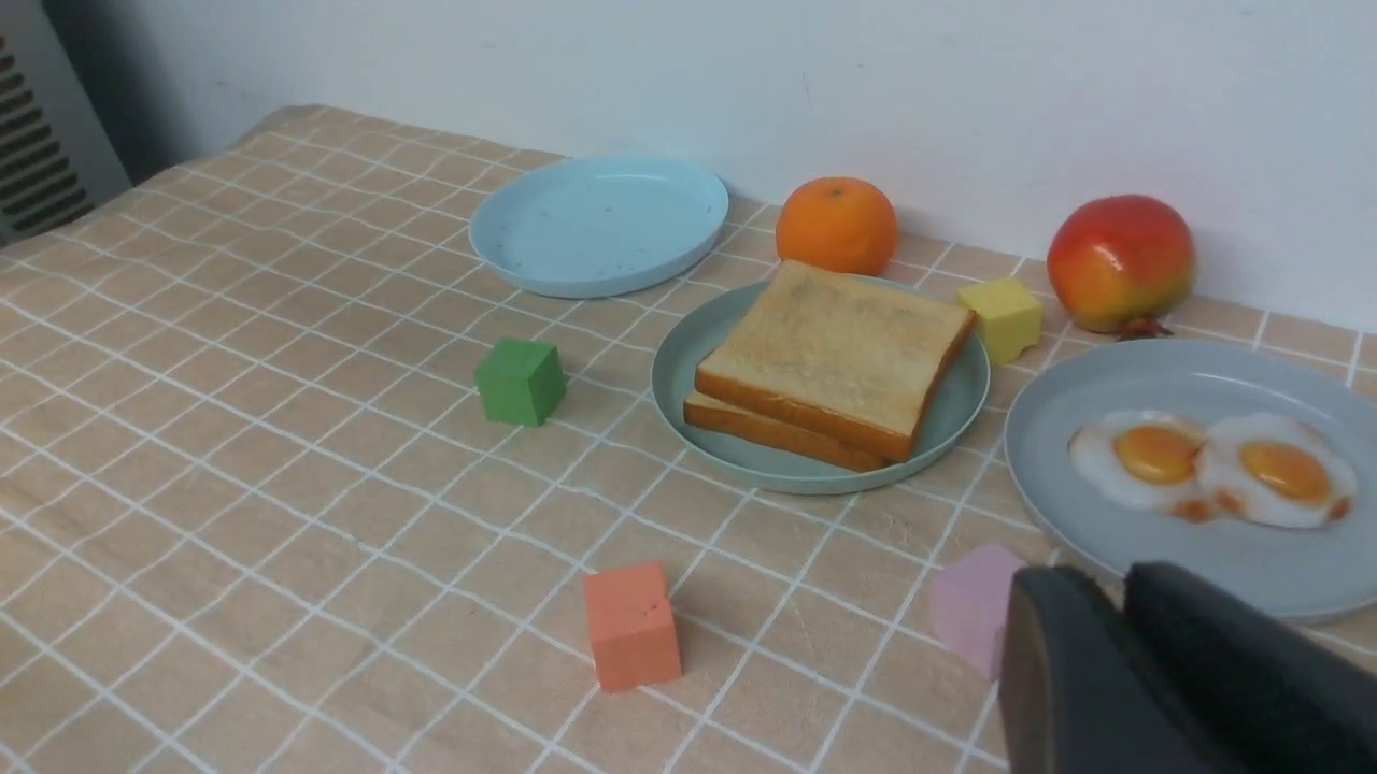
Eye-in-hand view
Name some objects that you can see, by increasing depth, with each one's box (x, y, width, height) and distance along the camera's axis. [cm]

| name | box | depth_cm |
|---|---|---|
| pink block | [931, 544, 95, 136] | 39.2 |
| orange block | [583, 560, 99, 132] | 39.3 |
| gray plate | [1005, 340, 372, 282] | 42.5 |
| fried egg | [1197, 413, 161, 116] | 45.6 |
| fried egg | [1068, 411, 141, 110] | 47.6 |
| toast bread slice | [695, 260, 281, 201] | 50.6 |
| red apple | [1047, 195, 149, 144] | 52.5 |
| toast bread slice | [683, 390, 206, 82] | 52.8 |
| gray-green plate | [651, 282, 340, 214] | 52.9 |
| green block | [474, 338, 93, 89] | 53.5 |
| yellow block | [956, 276, 86, 90] | 53.9 |
| orange fruit | [776, 177, 123, 98] | 60.1 |
| light blue plate | [469, 156, 259, 143] | 72.1 |

